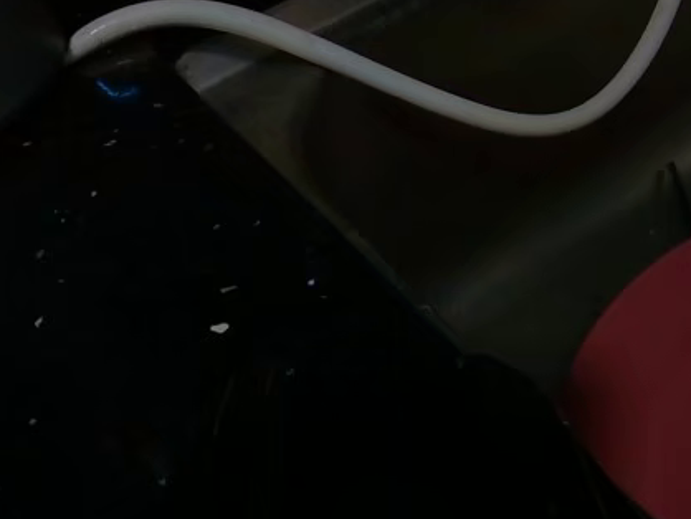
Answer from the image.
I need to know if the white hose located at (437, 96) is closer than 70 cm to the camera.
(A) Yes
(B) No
(A)
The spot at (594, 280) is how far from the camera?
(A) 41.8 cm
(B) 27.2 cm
(A)
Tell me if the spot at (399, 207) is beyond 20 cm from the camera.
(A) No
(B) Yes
(B)
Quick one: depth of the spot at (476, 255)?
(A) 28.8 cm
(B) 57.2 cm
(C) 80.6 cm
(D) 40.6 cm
(D)
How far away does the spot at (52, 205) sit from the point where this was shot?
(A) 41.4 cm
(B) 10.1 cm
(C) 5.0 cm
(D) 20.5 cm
(D)
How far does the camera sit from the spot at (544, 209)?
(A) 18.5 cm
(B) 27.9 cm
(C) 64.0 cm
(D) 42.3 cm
(D)
